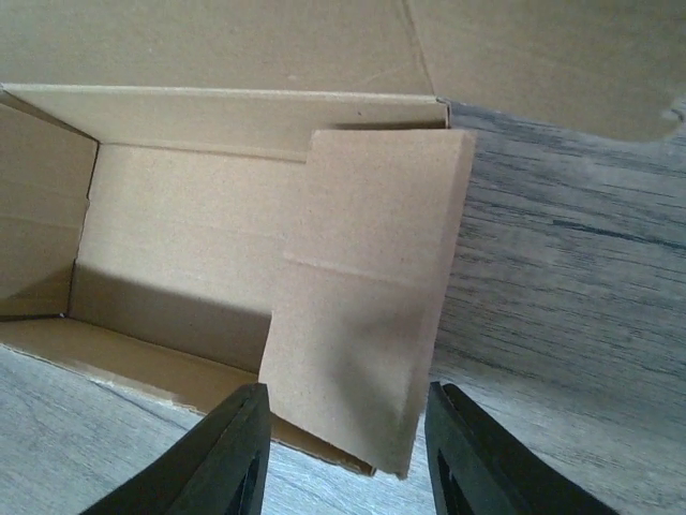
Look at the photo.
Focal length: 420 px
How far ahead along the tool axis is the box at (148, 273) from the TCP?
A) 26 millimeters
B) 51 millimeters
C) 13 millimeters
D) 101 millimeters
D
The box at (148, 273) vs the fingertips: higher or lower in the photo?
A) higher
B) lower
A
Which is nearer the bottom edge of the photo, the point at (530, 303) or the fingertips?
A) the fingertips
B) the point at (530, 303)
A
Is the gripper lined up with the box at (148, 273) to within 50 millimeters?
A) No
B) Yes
A
